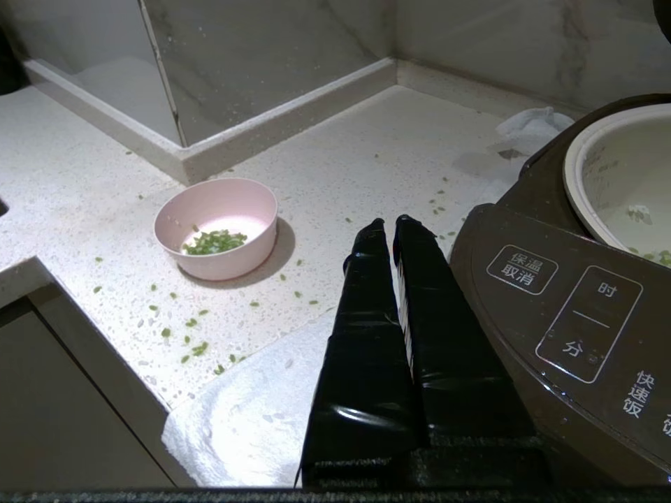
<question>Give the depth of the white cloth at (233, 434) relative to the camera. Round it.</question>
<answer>31 cm</answer>
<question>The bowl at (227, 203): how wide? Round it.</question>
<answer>12 cm</answer>
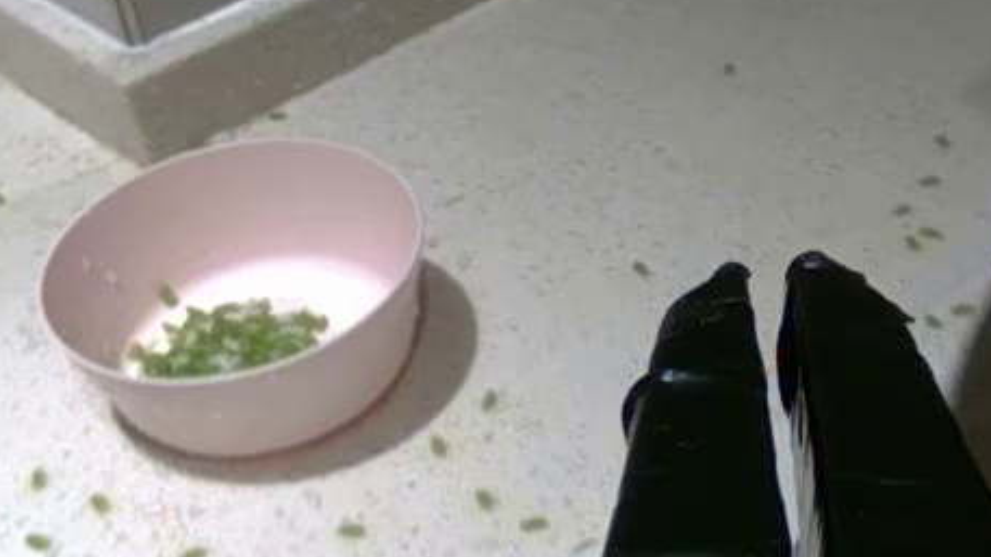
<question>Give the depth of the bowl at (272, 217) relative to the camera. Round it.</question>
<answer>48 cm</answer>
